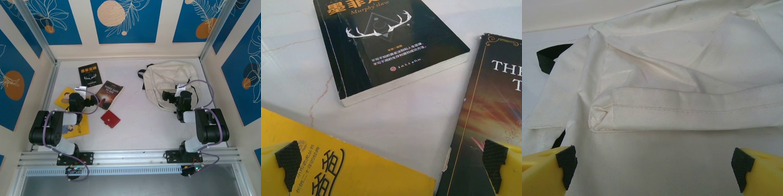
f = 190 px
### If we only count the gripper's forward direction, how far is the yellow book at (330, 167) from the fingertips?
~24 mm

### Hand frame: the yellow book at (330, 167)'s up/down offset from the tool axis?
Down by 41 mm

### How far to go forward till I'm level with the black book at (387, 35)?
~159 mm

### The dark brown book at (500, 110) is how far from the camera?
~158 mm

